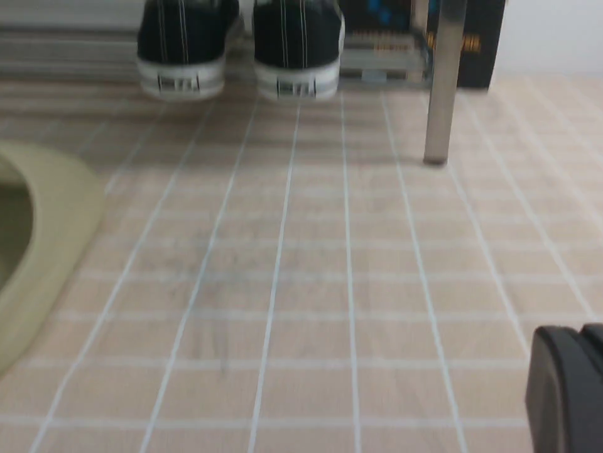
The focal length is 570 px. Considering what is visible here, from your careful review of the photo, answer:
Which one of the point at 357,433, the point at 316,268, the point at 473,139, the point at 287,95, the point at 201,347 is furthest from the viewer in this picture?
the point at 473,139

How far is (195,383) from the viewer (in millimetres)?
300

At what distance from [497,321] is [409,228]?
11.4 centimetres

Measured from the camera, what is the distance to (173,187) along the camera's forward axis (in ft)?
1.599

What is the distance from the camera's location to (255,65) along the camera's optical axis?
472mm

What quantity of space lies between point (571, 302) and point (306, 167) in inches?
10.24

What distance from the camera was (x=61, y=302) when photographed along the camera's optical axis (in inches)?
14.16

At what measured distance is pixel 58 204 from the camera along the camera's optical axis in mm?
373

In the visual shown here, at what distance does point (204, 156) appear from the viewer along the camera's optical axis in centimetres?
53.9

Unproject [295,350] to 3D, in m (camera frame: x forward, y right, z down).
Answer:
(0.320, -0.003, 0.069)

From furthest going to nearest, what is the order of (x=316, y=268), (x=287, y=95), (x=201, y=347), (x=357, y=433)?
(x=287, y=95) → (x=316, y=268) → (x=201, y=347) → (x=357, y=433)

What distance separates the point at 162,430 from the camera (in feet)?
0.901

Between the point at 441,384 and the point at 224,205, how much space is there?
0.237 meters

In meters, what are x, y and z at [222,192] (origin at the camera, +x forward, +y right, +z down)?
(0.482, -0.066, -0.029)

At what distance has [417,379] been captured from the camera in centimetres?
29.7

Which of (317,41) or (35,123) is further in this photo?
(35,123)

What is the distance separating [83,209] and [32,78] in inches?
16.44

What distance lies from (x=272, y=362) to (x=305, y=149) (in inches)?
11.39

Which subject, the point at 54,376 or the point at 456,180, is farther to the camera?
the point at 456,180

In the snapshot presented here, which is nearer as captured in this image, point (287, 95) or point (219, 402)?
point (219, 402)

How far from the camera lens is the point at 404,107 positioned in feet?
2.112

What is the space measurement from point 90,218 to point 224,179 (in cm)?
12.6

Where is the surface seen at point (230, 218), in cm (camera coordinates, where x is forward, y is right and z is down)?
(44.6, -5.5, -0.7)
